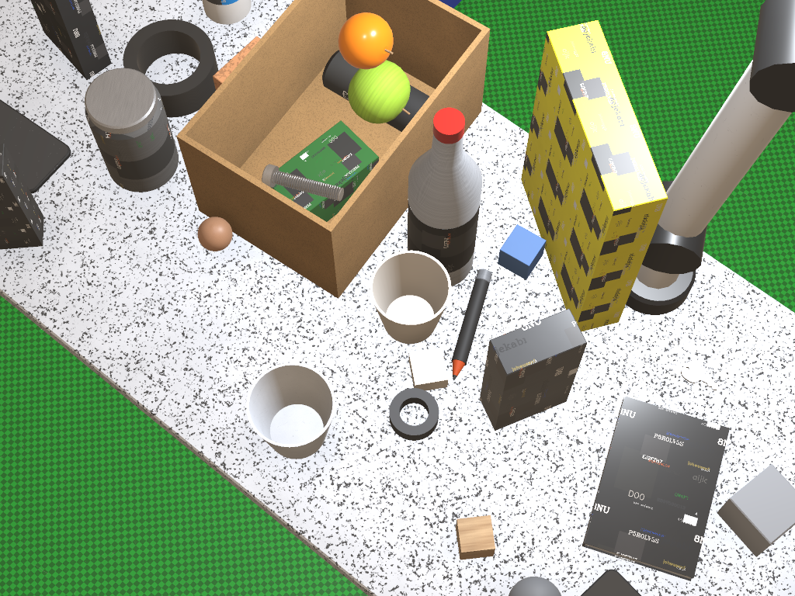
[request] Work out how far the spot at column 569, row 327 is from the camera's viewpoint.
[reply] 1.28 m.
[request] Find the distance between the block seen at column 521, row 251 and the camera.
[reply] 1.47 m.
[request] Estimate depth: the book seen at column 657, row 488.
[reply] 1.38 m.
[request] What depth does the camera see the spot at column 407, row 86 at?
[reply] 1.48 m.
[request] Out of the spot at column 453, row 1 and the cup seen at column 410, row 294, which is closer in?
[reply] The cup seen at column 410, row 294.
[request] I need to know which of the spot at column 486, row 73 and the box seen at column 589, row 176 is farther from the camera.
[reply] The spot at column 486, row 73.
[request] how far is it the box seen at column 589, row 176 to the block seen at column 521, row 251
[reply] 0.23 m.
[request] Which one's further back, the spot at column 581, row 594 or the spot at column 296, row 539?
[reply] The spot at column 296, row 539.
